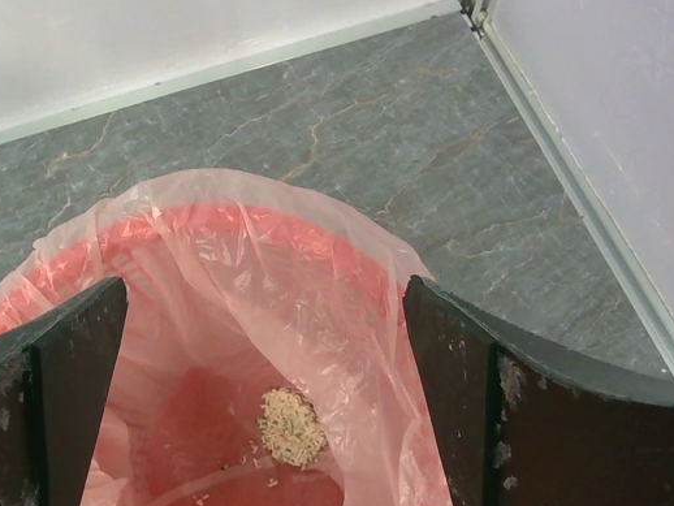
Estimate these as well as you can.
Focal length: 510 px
fingertips → the pink bag at <264, 285>: 0.12m
